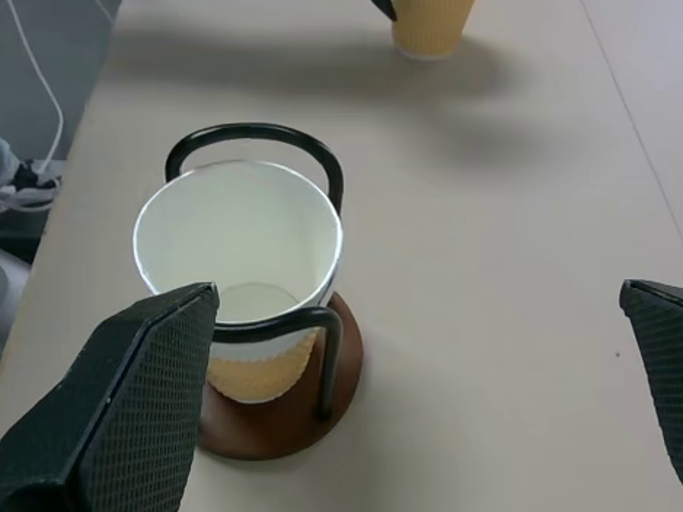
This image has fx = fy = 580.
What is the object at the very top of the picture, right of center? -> A tan paper cup
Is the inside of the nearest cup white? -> Yes, it's white.
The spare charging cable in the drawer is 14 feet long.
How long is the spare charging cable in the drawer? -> The spare charging cable is 14 feet long.
For this photo, is pixel 214,74 or pixel 439,323 closer to the camera? -> Pixel 439,323.
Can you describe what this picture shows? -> A paper cup sits in a round brown-based holder with black loops on a pale tabletop, with gripper fingers at the edges and another cup farther back.
The point at 265,431 is how far from the camera? -> 28.2 centimeters.
